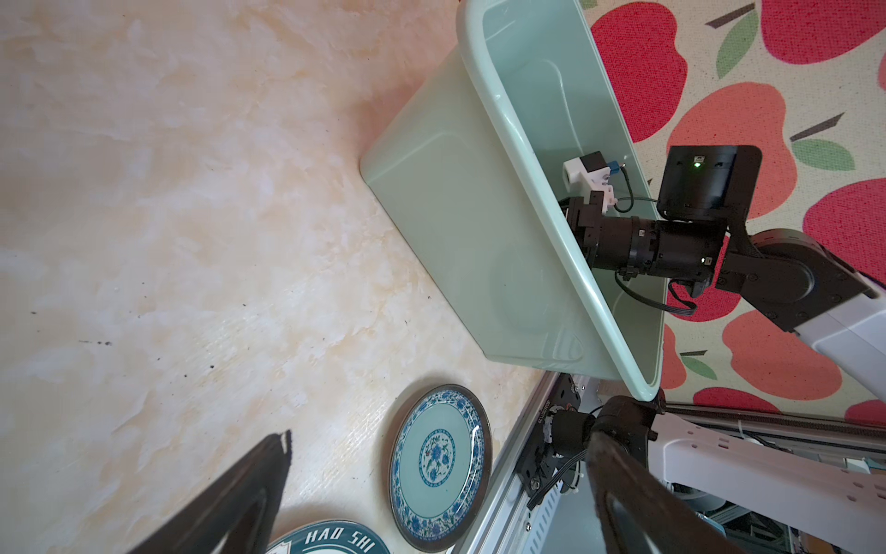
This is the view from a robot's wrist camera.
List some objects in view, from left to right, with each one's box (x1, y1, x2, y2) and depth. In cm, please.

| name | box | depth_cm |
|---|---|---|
| light green plastic bin | [361, 0, 663, 400] | 24.7 |
| blue patterned plate | [389, 385, 491, 552] | 34.7 |

